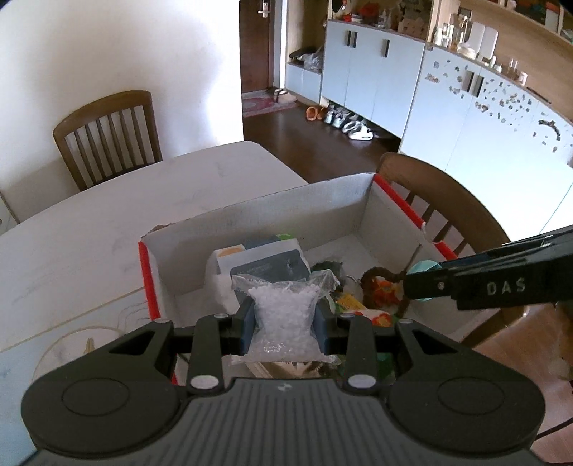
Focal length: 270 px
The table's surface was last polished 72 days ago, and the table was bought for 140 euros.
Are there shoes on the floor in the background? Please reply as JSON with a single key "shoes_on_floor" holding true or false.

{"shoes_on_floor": true}

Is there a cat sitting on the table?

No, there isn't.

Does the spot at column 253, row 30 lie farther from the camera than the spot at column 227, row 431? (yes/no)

yes

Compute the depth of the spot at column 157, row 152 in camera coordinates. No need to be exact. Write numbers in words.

one thousand forty-eight millimetres

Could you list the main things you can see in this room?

Table, open box of items, wooden chairs, cabinets, shoes, black gripper

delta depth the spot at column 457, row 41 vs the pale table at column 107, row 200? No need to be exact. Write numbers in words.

seven hundred two millimetres

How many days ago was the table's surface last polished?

72 days ago

